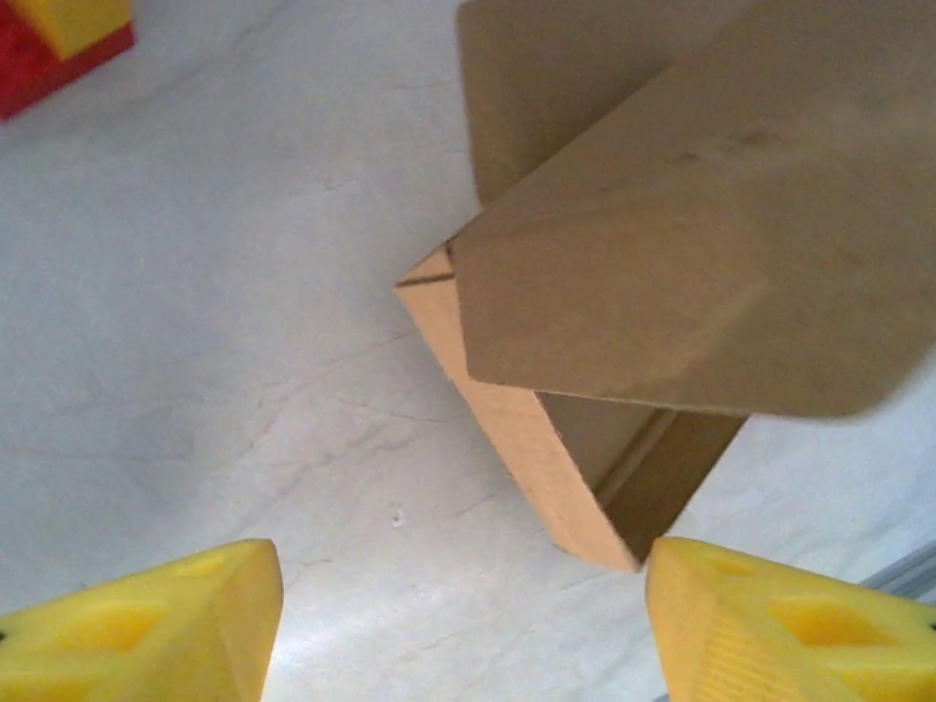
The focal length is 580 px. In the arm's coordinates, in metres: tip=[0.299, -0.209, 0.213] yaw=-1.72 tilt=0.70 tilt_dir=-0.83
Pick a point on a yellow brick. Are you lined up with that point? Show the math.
Yellow brick: at (69, 25)
Where the gripper would land if lowered straight down: (268, 457)
Offset right in the picture ≈ -0.077 m
Offset up in the picture ≈ 0.161 m
Picture right, in the arm's axes = (cos(yaw), sin(yaw)) = (cos(-1.72), sin(-1.72)) = (-0.149, -0.989)
Picture up, in the arm's axes = (-sin(yaw), cos(yaw)) = (0.989, -0.149)
Move = offset right × picture right + offset up × picture up = -0.077 × (-0.149, -0.989) + 0.161 × (0.989, -0.149) = (0.171, 0.052) m
Target = tip + move = (0.299, -0.209) + (0.171, 0.052) = (0.470, -0.157) m
Distance to move = √(0.171² + 0.052²) = 0.179 m
Lined up (within 0.02 m)? 0.179 ≥ 0.02, so no
